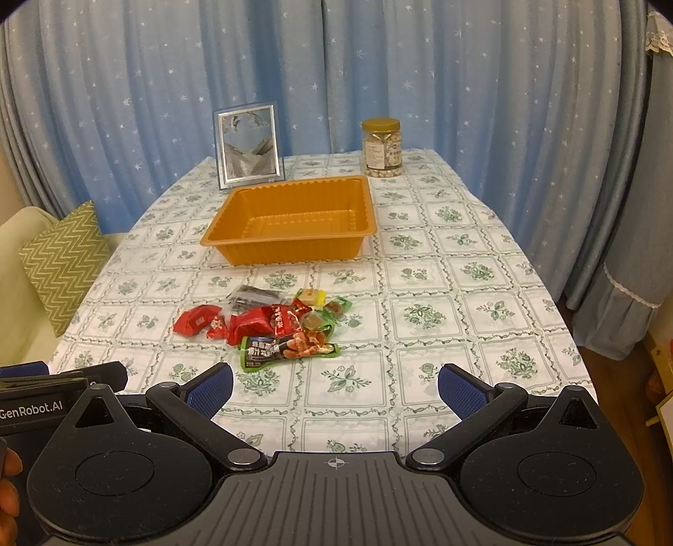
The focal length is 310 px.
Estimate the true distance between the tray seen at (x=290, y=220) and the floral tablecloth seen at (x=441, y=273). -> approximately 31.4 centimetres
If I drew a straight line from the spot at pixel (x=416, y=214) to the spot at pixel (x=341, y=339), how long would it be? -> approximately 33.1 centimetres
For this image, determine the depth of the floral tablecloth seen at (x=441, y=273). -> approximately 45.7 centimetres
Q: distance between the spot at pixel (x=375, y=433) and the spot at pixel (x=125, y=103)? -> approximately 123.1 centimetres
